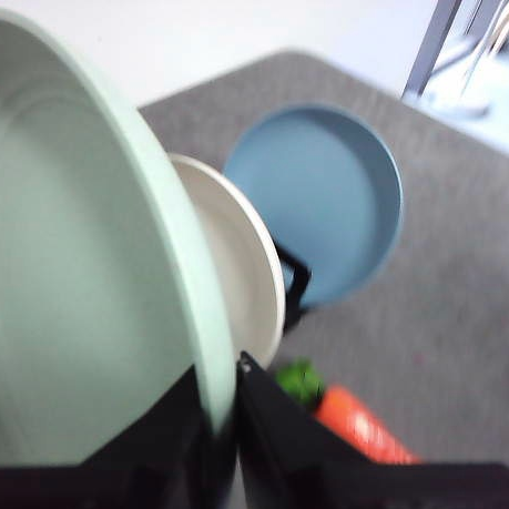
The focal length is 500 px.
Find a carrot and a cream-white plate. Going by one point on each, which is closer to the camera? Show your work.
Carrot: pixel (362, 421), depth ≈ 42.3 cm
Cream-white plate: pixel (240, 272), depth ≈ 37.8 cm
Compare the depths: 37.8 < 42.3
Answer: cream-white plate
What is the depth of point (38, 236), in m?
0.20
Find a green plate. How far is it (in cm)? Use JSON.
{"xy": [52, 255], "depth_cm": 20.0}
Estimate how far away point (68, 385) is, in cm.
20.9
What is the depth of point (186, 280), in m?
0.10
